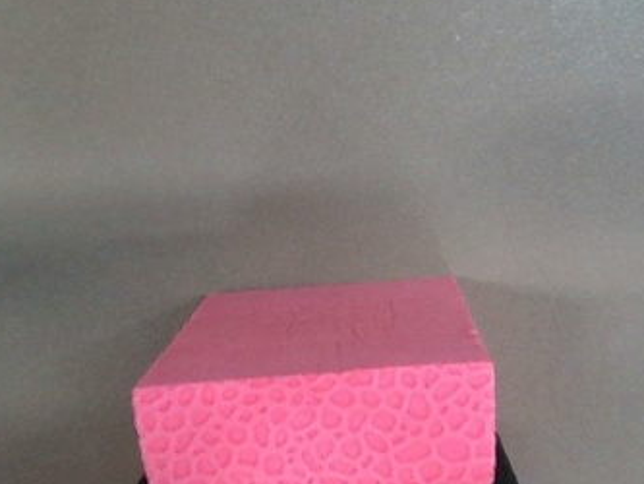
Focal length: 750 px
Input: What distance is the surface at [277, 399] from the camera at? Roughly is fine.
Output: roughly 0.12m
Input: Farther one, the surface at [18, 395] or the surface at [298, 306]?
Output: the surface at [18, 395]
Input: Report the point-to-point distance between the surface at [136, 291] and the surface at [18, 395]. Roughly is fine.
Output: roughly 0.04m
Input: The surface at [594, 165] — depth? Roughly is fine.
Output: roughly 0.17m
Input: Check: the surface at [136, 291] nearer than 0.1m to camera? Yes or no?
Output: no
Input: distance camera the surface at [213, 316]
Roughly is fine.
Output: roughly 0.17m
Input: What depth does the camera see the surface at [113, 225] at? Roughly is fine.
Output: roughly 0.19m
